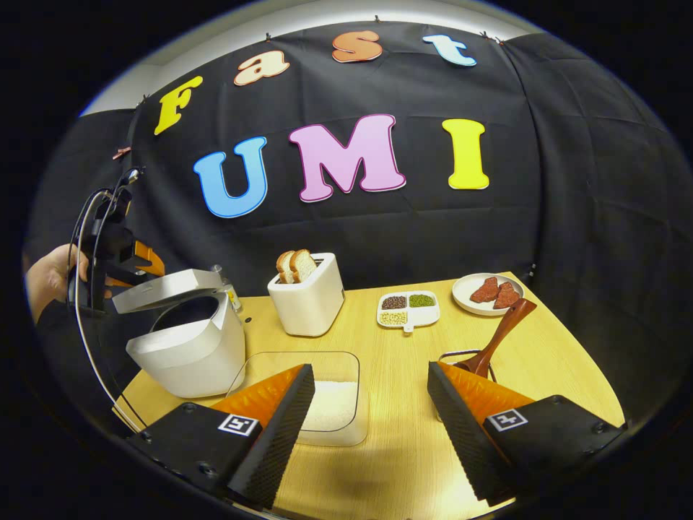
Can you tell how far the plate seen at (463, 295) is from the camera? approx. 57.2cm
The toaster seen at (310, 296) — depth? approx. 50.7cm
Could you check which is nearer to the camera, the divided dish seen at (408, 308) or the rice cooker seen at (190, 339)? the rice cooker
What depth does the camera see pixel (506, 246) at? approx. 77.1cm
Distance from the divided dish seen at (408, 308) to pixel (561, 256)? approx. 69.1cm
